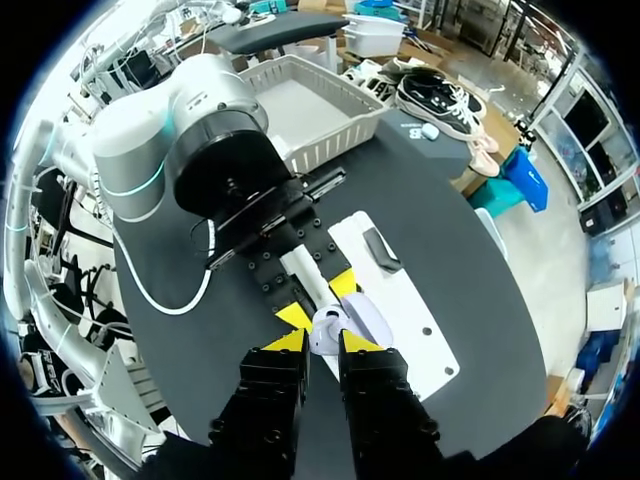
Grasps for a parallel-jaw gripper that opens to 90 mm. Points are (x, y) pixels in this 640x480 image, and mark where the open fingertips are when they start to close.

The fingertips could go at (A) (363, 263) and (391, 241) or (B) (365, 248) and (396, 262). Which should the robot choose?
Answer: A

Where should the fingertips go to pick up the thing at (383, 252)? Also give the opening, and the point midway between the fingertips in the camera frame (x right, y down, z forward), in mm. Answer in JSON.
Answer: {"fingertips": [[366, 262], [390, 245]], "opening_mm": 42, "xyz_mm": [74, 4, 281]}

